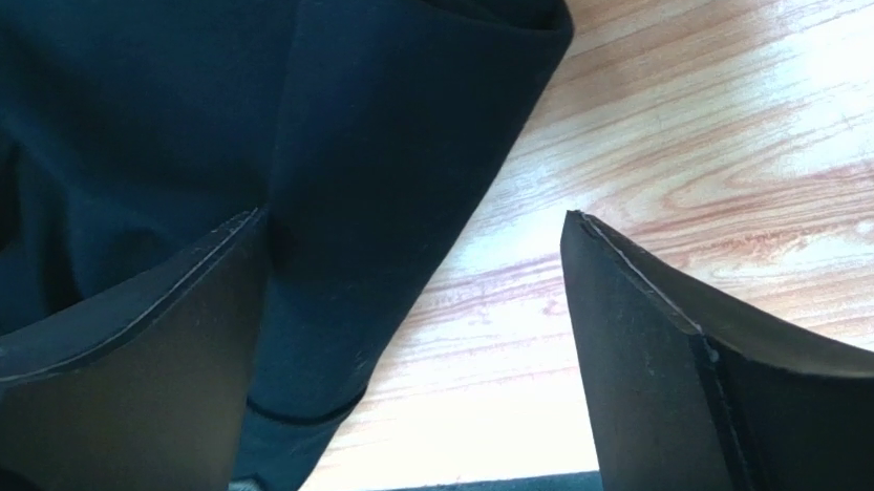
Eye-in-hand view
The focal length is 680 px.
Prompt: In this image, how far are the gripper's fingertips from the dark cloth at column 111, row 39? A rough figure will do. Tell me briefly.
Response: Right now, the dark cloth at column 111, row 39 is 11 cm from the gripper tips.

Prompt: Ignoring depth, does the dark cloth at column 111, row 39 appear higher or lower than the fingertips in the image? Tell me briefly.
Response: The dark cloth at column 111, row 39 is higher in the image.

